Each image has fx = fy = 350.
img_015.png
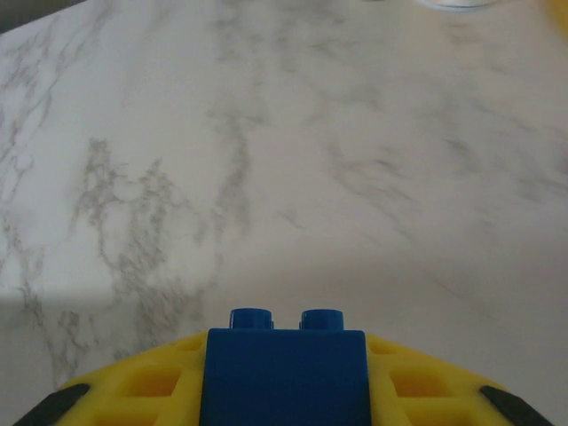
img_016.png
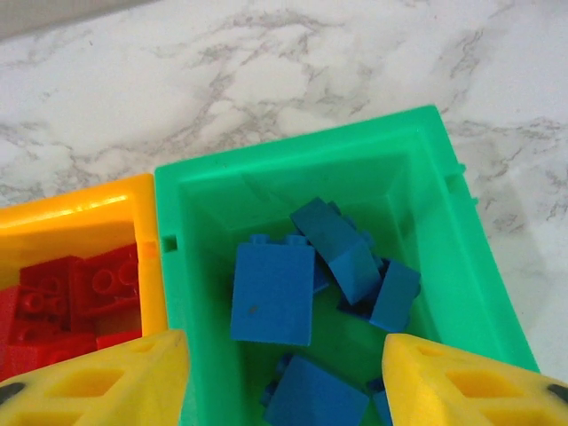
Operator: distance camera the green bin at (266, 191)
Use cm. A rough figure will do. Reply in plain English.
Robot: Measured from the camera, the green bin at (266, 191) is 17 centimetres away.
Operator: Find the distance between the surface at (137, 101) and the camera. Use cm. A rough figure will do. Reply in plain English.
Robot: Along the camera's viewing axis, the surface at (137, 101) is 26 centimetres out.
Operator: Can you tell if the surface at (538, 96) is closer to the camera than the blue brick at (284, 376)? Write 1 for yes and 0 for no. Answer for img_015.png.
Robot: 0
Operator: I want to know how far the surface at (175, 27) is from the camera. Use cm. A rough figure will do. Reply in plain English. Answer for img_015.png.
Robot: The estimated depth of the surface at (175, 27) from the camera is 27 centimetres.
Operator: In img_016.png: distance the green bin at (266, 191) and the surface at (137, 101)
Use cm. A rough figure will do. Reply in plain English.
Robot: The distance of the green bin at (266, 191) from the surface at (137, 101) is about 15 centimetres.
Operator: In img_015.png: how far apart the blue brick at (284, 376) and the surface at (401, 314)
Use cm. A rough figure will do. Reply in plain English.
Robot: The blue brick at (284, 376) and the surface at (401, 314) are 12 centimetres apart.
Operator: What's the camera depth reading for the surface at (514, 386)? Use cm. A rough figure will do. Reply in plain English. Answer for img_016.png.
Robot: The depth of the surface at (514, 386) is 6 centimetres.
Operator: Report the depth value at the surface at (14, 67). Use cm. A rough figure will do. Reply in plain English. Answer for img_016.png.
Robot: The surface at (14, 67) is at a depth of 28 centimetres.
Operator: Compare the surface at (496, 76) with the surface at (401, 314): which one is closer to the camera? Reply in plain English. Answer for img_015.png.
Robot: Of the surface at (496, 76) and the surface at (401, 314), the lower depth value goes to the surface at (401, 314).
